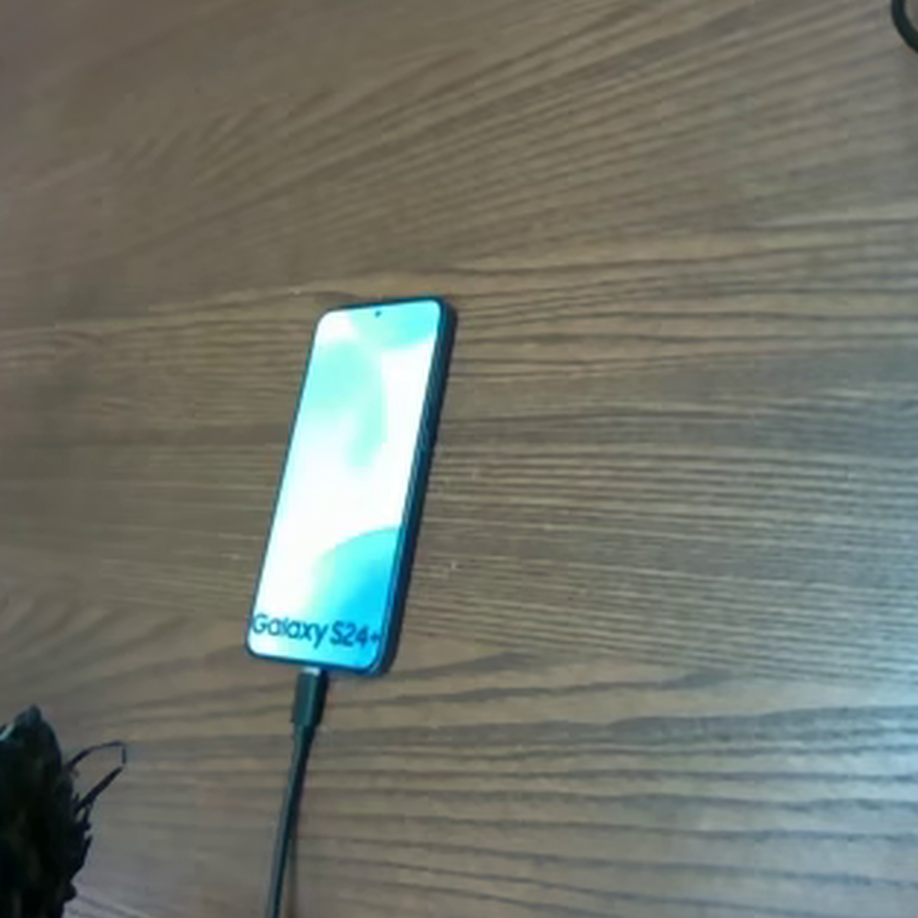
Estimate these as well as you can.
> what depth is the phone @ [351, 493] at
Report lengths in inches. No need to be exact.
16 inches
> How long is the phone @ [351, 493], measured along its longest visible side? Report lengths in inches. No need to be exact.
6 inches
